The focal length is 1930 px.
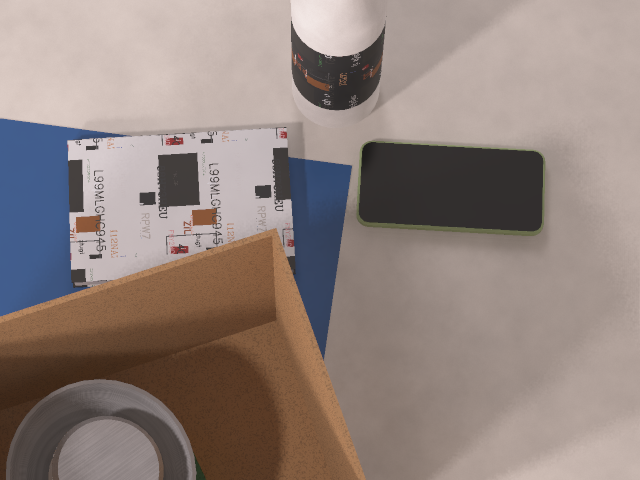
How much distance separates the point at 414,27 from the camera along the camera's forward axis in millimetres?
1695

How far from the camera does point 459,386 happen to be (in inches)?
62.63

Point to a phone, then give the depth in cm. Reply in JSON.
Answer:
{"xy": [451, 188], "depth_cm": 163.8}

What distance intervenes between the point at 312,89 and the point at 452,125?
0.14m

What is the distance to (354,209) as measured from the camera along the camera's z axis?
1.64m

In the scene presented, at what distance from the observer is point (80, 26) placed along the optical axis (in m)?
1.69

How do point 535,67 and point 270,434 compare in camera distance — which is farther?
point 535,67

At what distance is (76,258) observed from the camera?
63.31 inches

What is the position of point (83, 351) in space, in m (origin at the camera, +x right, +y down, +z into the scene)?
(-0.184, 0.087, 1.505)

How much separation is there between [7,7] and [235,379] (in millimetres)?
396

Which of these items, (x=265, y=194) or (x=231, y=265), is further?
(x=265, y=194)

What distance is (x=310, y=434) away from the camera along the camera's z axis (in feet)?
5.16

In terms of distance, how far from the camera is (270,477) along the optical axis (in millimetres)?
1561

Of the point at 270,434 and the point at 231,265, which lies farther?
the point at 270,434

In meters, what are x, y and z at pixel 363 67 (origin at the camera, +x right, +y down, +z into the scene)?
(0.035, -0.139, 1.557)

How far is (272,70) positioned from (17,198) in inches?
9.71

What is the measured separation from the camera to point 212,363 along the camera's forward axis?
1.59 meters

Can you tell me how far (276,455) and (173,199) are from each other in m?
0.23
